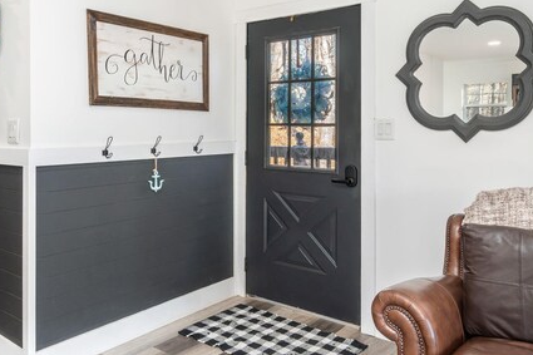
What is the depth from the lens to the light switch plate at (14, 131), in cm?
245.1
